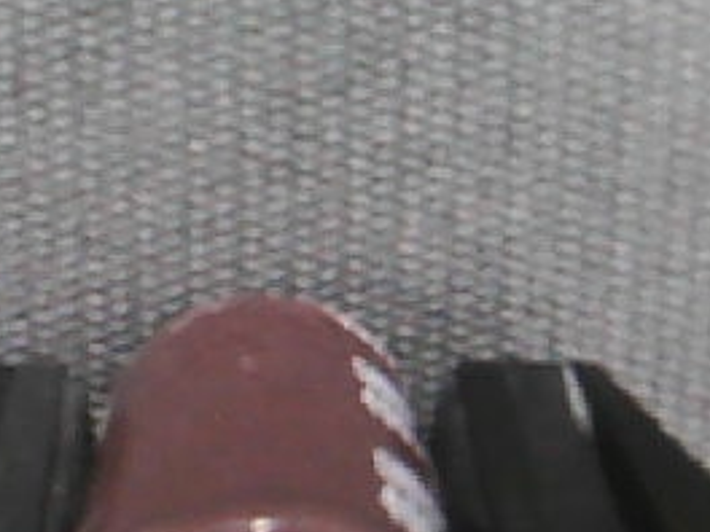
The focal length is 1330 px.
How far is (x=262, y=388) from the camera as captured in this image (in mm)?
103

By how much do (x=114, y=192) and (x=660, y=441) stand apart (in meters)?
0.053

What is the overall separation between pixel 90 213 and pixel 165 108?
0.49 inches

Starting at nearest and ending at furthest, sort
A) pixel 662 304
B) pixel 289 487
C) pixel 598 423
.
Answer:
pixel 289 487
pixel 598 423
pixel 662 304

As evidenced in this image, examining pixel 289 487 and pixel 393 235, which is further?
pixel 393 235

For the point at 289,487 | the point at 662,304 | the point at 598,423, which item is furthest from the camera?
the point at 662,304

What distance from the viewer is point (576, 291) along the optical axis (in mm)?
130

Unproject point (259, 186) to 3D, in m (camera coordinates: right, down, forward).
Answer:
(-0.009, -0.007, 0.125)

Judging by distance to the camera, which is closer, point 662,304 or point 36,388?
point 36,388

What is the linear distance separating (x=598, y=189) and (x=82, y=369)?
0.172 feet

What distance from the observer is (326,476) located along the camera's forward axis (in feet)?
0.300

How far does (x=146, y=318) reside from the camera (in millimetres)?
129

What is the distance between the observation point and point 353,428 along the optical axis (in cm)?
10.1

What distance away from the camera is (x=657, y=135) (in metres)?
0.126

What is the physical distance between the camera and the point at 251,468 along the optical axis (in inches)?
3.60

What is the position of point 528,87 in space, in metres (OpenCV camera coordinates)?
(0.016, -0.017, 0.123)

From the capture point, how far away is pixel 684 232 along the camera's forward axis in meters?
0.129

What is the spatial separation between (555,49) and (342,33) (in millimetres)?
20

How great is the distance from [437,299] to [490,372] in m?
0.015

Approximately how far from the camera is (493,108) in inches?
4.87

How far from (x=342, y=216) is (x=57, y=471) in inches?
1.52

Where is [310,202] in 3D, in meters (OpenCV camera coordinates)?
(-0.004, -0.006, 0.126)
